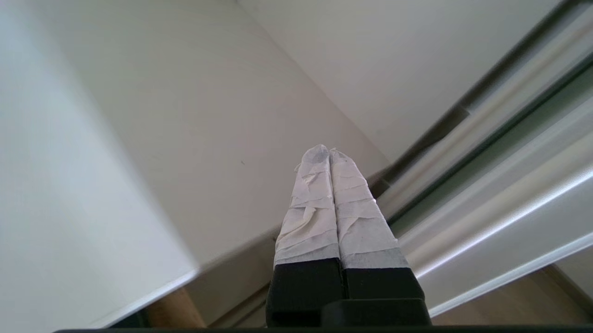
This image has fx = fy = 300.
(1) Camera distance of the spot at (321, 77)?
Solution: Maybe 52.1 cm.
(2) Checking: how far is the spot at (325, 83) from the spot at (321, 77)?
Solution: I'd say 1.3 cm.
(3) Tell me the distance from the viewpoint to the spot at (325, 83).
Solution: Roughly 52.0 cm from the viewpoint.
